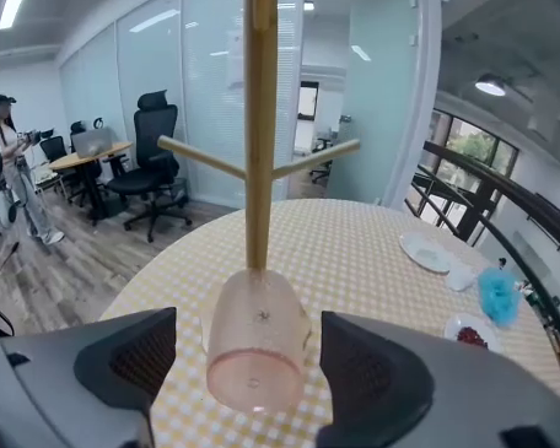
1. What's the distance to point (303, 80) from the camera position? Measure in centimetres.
370.2 cm.
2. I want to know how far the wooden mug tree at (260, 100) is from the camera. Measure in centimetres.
9.6 cm.
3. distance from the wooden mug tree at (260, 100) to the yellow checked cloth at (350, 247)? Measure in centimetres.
37.8 cm.
